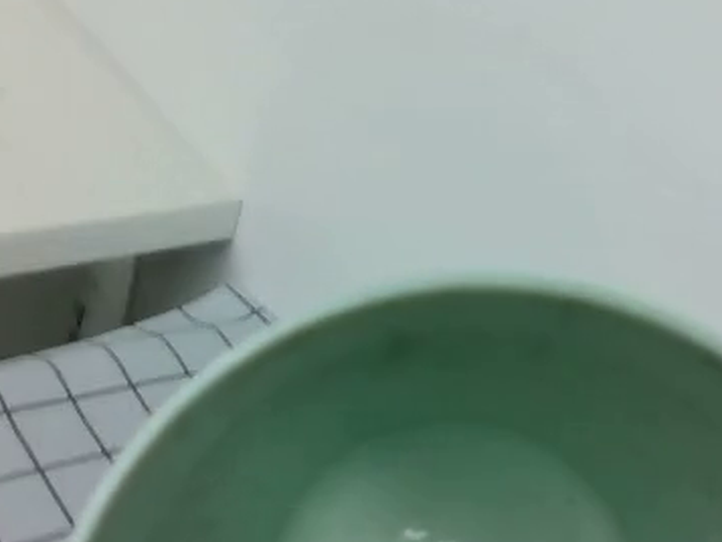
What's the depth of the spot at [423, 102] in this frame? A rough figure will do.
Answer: 61 cm
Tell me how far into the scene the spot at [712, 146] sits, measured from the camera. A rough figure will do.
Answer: 48 cm
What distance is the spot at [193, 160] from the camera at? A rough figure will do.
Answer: 80 cm
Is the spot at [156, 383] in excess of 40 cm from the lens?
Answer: yes
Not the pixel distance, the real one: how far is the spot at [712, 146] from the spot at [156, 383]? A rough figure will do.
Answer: 36 cm
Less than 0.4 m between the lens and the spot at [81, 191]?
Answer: no
